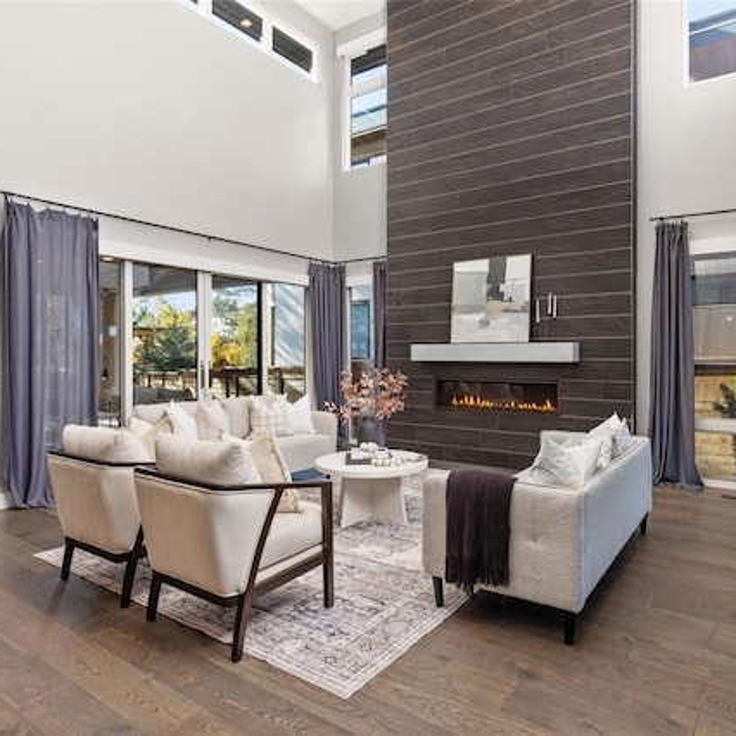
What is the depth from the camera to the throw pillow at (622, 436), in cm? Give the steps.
Edge pixels: (623, 418), (617, 457)
True size across the view ≈ 23.0 cm
Size in the image = √((623 - 617)² + (457 - 418)²) = 39 px
Focal length ≈ 570 px
Depth = focal length · true size / size in the image = 570 · 23.0 / 39 = 336.2 cm
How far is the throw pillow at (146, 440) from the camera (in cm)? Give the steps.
Edge pixels: (129, 419), (154, 453)
True size across the view ≈ 25.5 cm
Size in the image = √((154 - 129)² + (453 - 419)²) = 42 px
Depth = focal length · true size / size in the image = 570 · 25.5 / 42 = 346.1 cm
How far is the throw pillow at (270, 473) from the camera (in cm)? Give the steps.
Edge pixels: (257, 434), (291, 512)
True size across the view ≈ 42.2 cm
Size in the image = √((291 - 257)² + (512 - 434)²) = 85 px
Depth = focal length · true size / size in the image = 570 · 42.2 / 85 = 283.0 cm
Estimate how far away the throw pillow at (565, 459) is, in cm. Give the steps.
Edge pixels: (528, 469), (599, 469)
True size across the view ≈ 32.6 cm
Size in the image = 599 - 528 = 71 px
Depth = focal length · true size / size in the image = 570 · 32.6 / 71 = 261.7 cm
